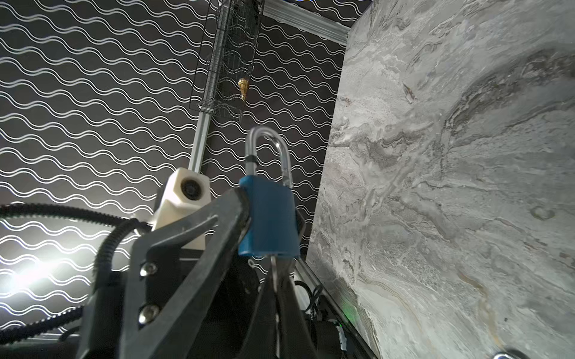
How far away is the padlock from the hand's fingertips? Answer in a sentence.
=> From the fingertips, the distance to the padlock comes to 2.3 centimetres.
